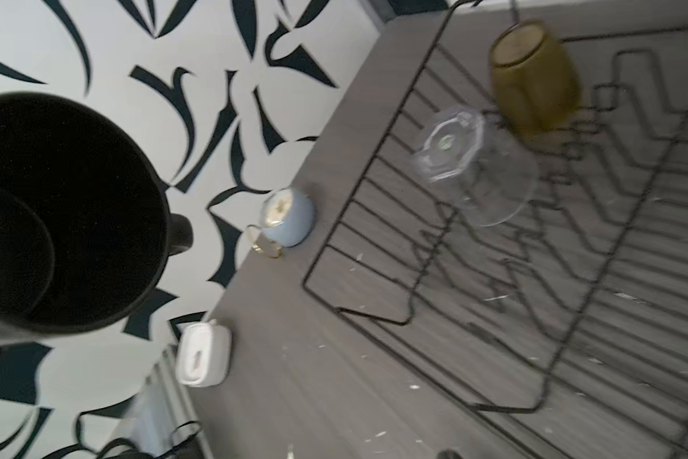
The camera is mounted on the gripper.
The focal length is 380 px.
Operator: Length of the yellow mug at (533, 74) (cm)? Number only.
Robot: 9.6
